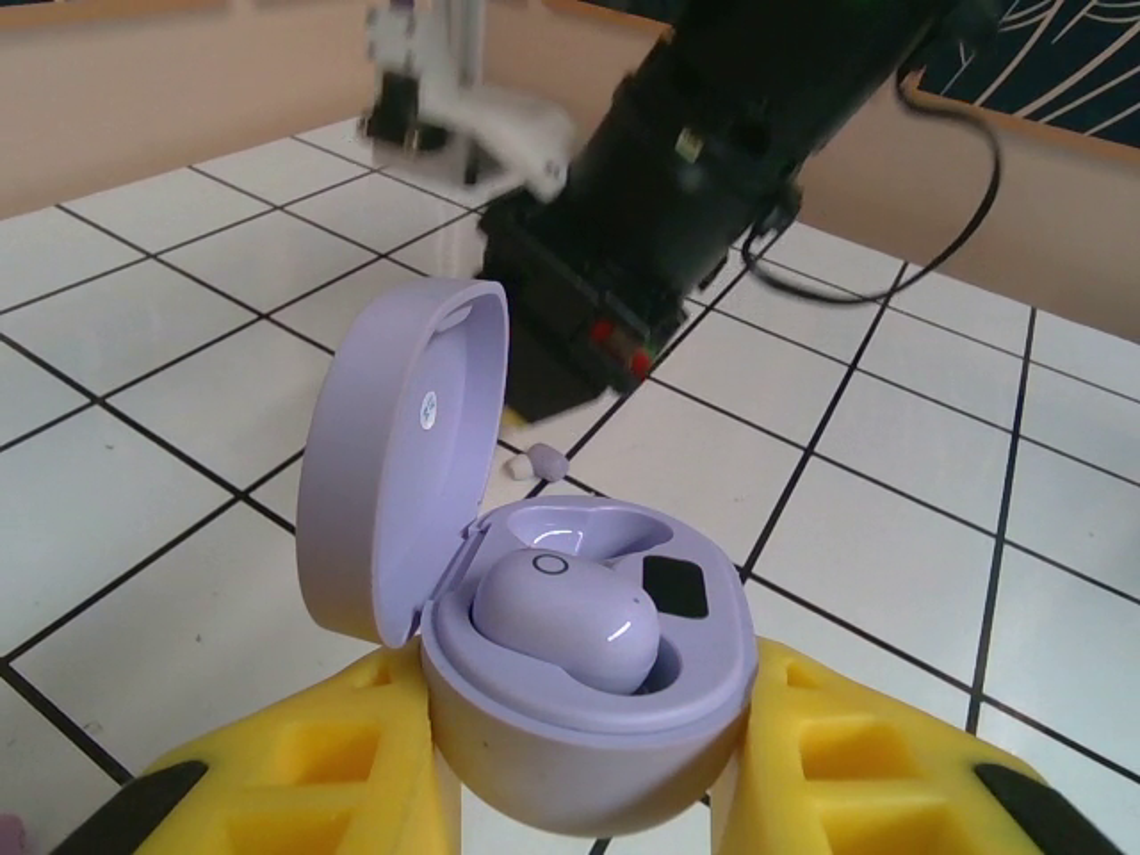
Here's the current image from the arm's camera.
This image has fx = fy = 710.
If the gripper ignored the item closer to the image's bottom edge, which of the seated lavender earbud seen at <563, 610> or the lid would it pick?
the lid
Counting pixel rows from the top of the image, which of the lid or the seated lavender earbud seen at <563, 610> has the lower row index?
the lid
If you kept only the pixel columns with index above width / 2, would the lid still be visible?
no
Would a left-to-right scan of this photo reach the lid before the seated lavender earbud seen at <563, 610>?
yes
